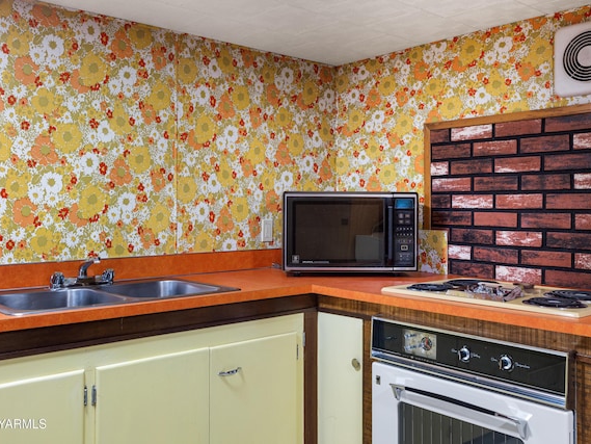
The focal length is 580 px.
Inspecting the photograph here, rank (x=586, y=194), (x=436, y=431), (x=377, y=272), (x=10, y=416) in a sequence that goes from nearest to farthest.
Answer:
(x=10, y=416)
(x=436, y=431)
(x=586, y=194)
(x=377, y=272)

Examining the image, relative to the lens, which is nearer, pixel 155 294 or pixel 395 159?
pixel 155 294

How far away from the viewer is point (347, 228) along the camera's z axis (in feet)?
8.49

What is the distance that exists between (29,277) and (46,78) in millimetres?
766

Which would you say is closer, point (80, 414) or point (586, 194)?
point (80, 414)

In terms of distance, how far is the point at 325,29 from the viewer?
2537 millimetres

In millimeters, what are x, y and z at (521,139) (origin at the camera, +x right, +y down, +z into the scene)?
(945, -343, 2421)

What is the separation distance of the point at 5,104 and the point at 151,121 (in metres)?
0.59

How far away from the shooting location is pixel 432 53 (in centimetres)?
275

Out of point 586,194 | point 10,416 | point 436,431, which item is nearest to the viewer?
point 10,416

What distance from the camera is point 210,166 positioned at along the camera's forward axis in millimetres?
2720

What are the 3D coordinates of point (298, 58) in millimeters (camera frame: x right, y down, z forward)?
(16, -866, 3065)

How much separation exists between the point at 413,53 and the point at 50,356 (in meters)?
2.12

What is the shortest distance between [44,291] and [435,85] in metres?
1.93

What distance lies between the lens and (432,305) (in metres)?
1.93

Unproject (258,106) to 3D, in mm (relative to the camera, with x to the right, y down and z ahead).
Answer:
(-189, -581, 2906)

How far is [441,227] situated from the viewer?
2.72 metres

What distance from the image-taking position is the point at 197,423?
1.99 metres

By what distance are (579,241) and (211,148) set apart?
1.63 meters

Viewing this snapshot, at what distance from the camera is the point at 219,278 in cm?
254

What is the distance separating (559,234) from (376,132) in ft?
3.51

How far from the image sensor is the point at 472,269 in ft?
8.59

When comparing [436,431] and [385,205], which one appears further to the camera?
[385,205]
